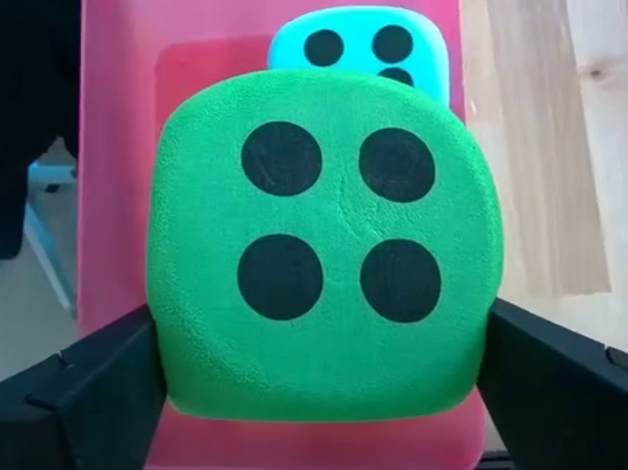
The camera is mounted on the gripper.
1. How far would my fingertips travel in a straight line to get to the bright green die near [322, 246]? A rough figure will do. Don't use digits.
three centimetres
